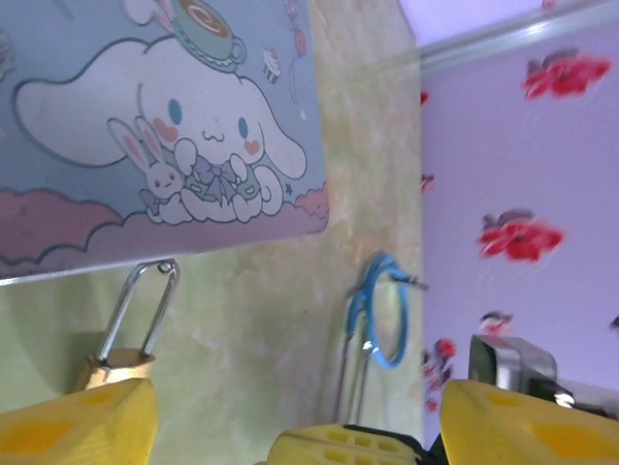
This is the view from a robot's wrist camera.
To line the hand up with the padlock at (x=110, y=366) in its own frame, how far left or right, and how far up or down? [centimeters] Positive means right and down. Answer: (-7.5, 4.7)
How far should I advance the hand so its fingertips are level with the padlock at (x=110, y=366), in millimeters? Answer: 47
